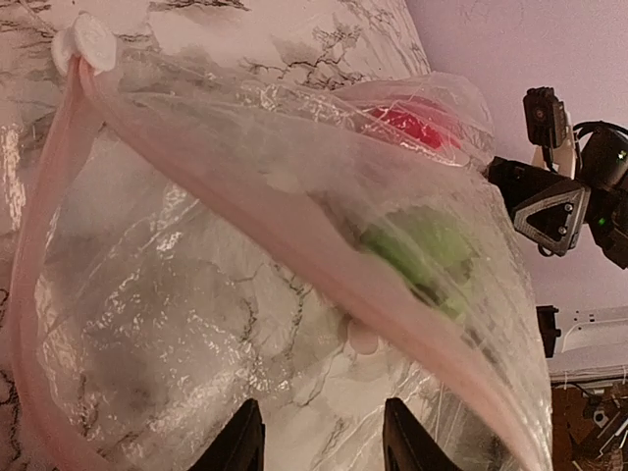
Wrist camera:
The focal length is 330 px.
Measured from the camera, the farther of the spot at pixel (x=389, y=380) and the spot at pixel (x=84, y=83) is the spot at pixel (x=389, y=380).
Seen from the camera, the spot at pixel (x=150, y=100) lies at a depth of 0.112 m.
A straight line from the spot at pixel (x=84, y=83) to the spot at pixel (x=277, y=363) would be 0.146 m long.
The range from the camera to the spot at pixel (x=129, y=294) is 0.099 m.
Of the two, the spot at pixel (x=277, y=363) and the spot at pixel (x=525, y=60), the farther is the spot at pixel (x=525, y=60).
